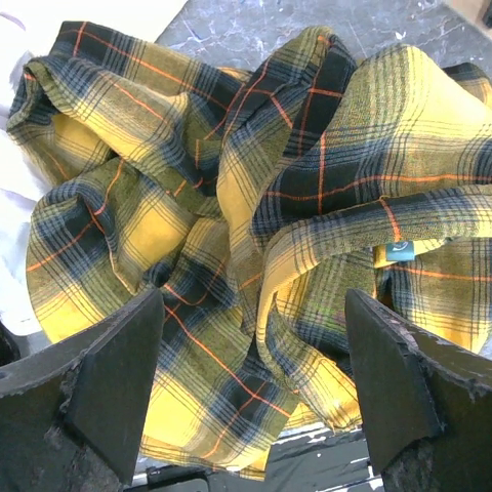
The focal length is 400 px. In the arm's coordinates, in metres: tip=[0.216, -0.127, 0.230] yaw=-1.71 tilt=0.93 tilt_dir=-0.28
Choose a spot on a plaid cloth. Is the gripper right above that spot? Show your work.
Plaid cloth: at (262, 243)
Spot straight below the gripper: (213, 277)
Gap right in the picture ≈ 0.018 m
Gap up in the picture ≈ 0.023 m
Picture right, in the arm's axes = (cos(yaw), sin(yaw)) = (cos(-1.71), sin(-1.71)) = (-0.139, -0.990)
Picture up, in the arm's axes = (-sin(yaw), cos(yaw)) = (0.990, -0.139)
Move = gap right · picture right + gap up · picture up = 0.018 · (-0.139, -0.990) + 0.023 · (0.990, -0.139) = (0.020, -0.021) m
New position = tip + move = (0.216, -0.127) + (0.020, -0.021) = (0.236, -0.148) m
Length of the move = √(0.020² + (-0.021)²) = 0.029 m
Lined up (within 0.02 m)? 0.029 ≥ 0.02, so no
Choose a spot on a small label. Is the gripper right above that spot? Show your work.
Small label: at (399, 251)
Spot straight below the gripper: (213, 277)
Gap right in the picture ≈ 0.090 m
Gap up in the picture ≈ 0.018 m
Picture right, in the arm's axes = (cos(yaw), sin(yaw)) = (cos(-1.71), sin(-1.71)) = (-0.139, -0.990)
Picture up, in the arm's axes = (-sin(yaw), cos(yaw)) = (0.990, -0.139)
Move = gap right · picture right + gap up · picture up = 0.090 · (-0.139, -0.990) + 0.018 · (0.990, -0.139) = (0.005, -0.092) m
New position = tip + move = (0.216, -0.127) + (0.005, -0.092) = (0.221, -0.219) m
Length of the move = √(0.005² + (-0.092)²) = 0.092 m
Lined up (within 0.02 m)? 0.092 ≥ 0.02, so no
